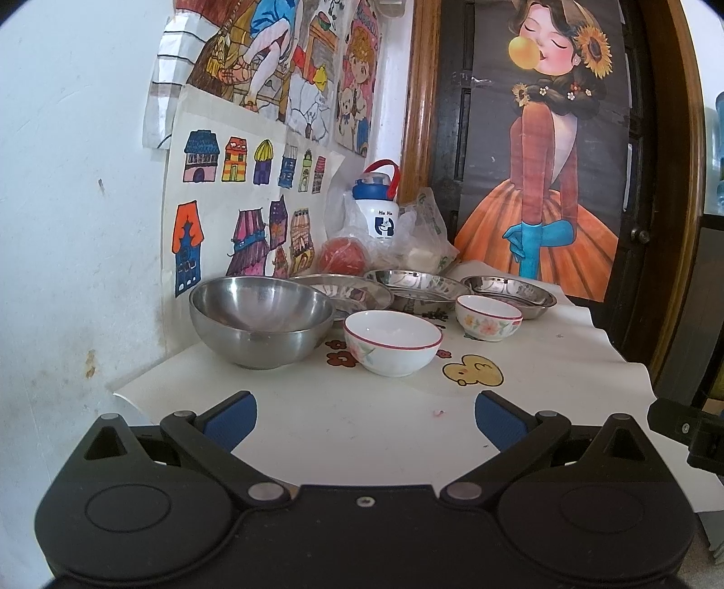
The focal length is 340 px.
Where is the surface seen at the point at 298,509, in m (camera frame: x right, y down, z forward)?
(-0.012, 0.035, 0.053)

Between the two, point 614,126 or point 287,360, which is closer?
point 287,360

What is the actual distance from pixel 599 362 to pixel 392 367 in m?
0.288

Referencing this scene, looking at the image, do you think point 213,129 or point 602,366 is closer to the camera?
point 213,129

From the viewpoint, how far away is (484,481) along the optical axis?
6.0 cm

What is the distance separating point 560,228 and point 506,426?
1113 mm

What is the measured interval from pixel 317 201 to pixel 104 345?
416 mm

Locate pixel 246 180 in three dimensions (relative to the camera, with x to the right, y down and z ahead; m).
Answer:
(-0.126, -0.142, 0.327)

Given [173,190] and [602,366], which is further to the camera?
[602,366]

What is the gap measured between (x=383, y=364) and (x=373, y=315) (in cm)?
6.6

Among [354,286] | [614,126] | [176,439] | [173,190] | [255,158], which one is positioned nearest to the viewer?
[176,439]

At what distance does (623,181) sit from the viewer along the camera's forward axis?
0.862 m

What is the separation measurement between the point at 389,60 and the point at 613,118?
31.77 inches

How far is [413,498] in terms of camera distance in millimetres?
56

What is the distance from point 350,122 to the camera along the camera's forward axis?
1.961ft

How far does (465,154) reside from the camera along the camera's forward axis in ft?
3.198

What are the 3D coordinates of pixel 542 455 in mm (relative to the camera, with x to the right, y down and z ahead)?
(44, 35, 70)

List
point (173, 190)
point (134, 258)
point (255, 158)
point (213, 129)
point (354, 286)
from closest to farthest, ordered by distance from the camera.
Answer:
point (134, 258) → point (173, 190) → point (213, 129) → point (255, 158) → point (354, 286)

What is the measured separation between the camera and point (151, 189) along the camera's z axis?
0.688 ft

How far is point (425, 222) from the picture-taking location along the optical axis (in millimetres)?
614

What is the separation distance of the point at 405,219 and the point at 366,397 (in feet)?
1.453

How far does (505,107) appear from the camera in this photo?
2.913ft

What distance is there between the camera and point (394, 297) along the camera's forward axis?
16.91 inches
